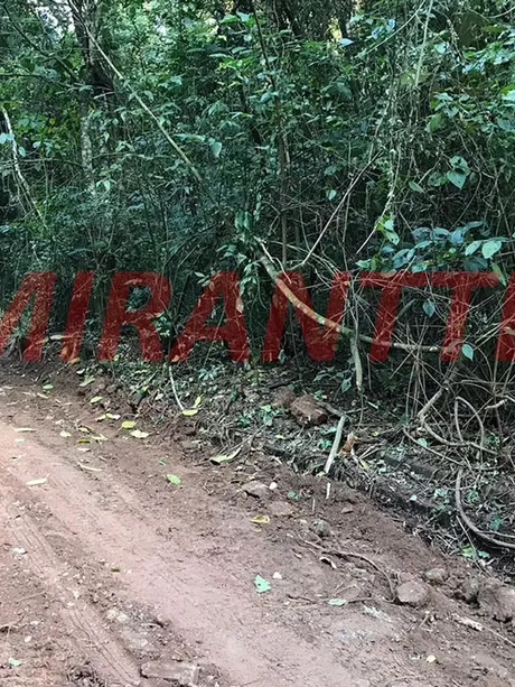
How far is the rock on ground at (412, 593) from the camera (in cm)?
284.2
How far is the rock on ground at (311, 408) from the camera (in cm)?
457.4
